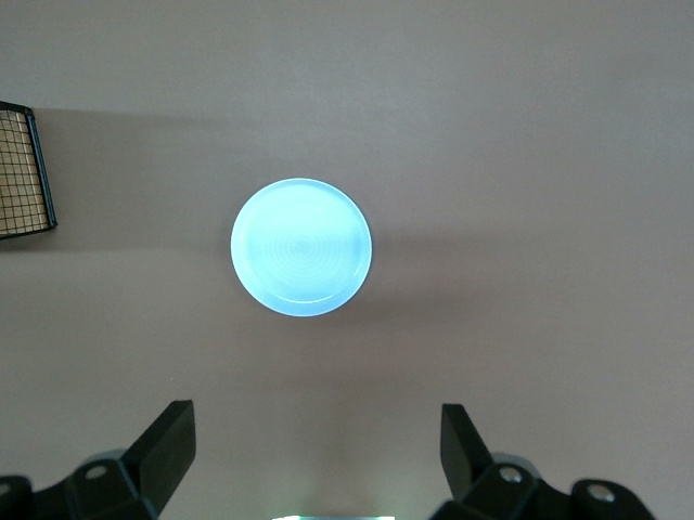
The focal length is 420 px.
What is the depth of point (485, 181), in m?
0.545
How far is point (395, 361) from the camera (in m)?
0.603
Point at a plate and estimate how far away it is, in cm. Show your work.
Pixel: (299, 233)
Endpoints: (231, 247), (371, 247)
Size in pixels = 371 - 231 = 140 px
Real size ~ 18.6 cm
Distance = focal length * real size / size in pixels = 420 * 18.6 / 140 = 55.8 cm
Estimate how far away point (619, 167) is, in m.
0.537
